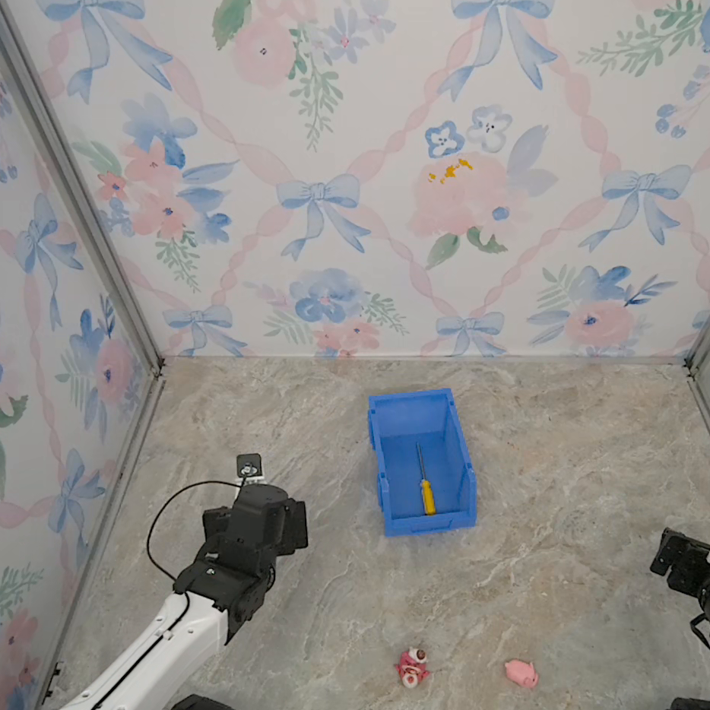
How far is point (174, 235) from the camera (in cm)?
103.2
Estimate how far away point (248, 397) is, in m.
1.16
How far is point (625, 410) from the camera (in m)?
1.14
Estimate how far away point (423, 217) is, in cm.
101.1
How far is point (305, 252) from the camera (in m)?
1.06
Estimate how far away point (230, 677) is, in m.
0.83
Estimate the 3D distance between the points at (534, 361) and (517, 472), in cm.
30.0
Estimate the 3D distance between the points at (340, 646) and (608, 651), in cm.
40.2
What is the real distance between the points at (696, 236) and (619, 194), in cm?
17.9
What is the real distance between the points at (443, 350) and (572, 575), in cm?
54.2
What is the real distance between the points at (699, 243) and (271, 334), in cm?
85.1
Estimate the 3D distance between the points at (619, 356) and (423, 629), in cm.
75.4
